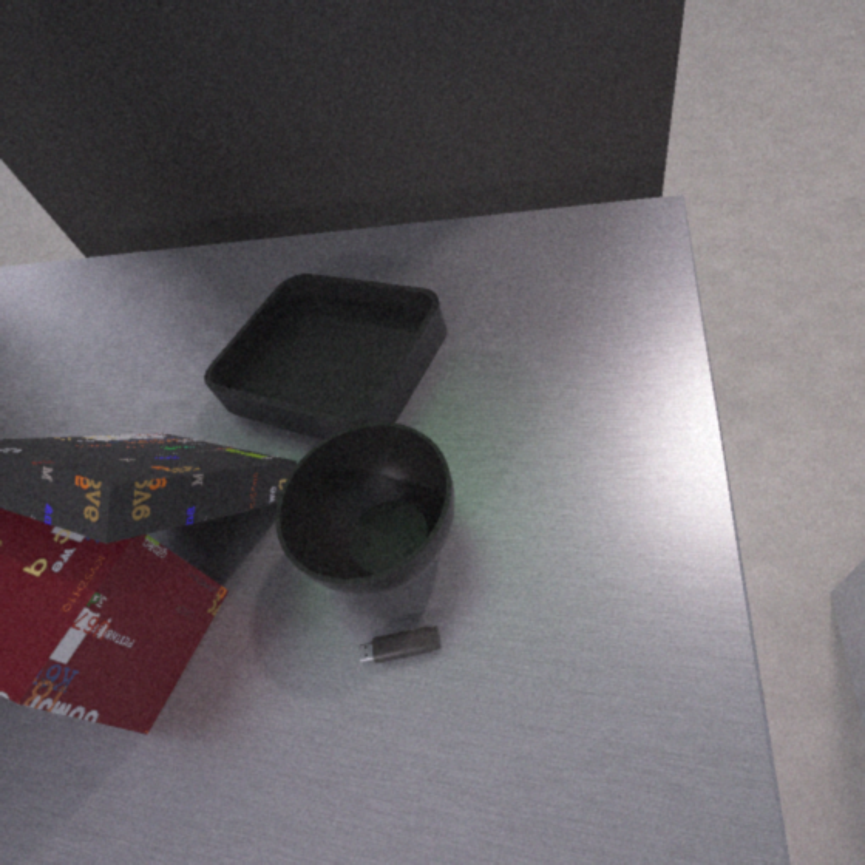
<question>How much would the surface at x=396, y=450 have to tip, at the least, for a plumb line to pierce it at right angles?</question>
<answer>~74 deg</answer>
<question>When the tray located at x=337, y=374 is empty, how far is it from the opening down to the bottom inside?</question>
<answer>~0.9 in</answer>
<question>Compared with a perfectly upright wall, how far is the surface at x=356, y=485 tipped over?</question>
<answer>~36 deg</answer>
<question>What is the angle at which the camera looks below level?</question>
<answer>~51 deg</answer>
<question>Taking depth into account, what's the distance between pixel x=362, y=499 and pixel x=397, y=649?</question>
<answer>~3.4 in</answer>
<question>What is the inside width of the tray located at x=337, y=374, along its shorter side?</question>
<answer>~4.4 in</answer>
